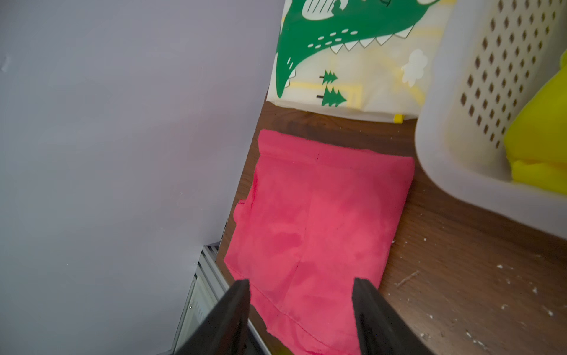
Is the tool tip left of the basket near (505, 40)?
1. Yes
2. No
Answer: 1
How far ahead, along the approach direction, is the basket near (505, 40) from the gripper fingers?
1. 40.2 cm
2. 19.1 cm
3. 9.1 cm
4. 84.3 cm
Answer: 3
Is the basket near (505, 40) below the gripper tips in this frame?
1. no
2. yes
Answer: 1
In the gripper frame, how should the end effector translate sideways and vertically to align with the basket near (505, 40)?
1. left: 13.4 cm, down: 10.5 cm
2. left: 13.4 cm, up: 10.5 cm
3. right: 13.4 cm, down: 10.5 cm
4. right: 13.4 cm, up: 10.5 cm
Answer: 4
